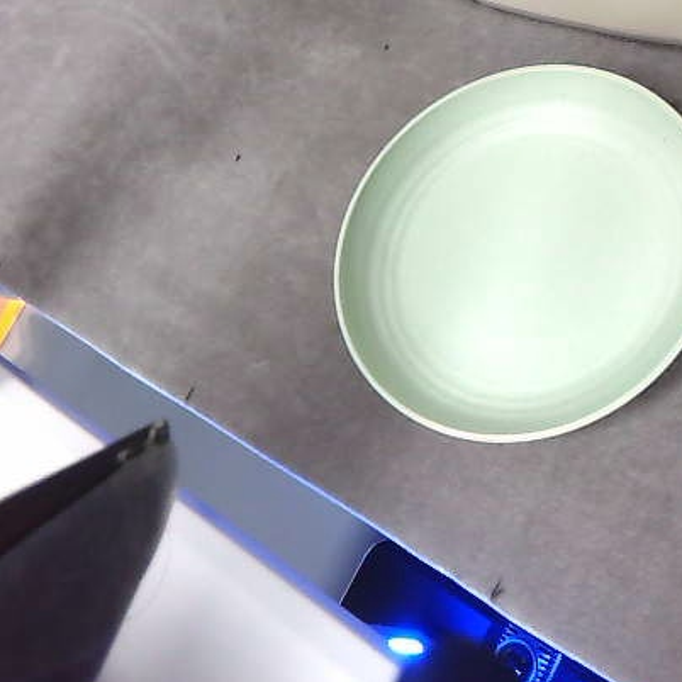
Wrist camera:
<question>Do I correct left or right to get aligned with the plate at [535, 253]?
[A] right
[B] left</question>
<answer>[A] right</answer>
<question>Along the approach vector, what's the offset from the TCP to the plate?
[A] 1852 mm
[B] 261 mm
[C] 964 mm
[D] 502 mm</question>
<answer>[B] 261 mm</answer>
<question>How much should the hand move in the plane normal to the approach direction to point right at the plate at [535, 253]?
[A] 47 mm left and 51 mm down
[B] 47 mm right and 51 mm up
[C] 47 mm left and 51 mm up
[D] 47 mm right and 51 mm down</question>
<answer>[D] 47 mm right and 51 mm down</answer>
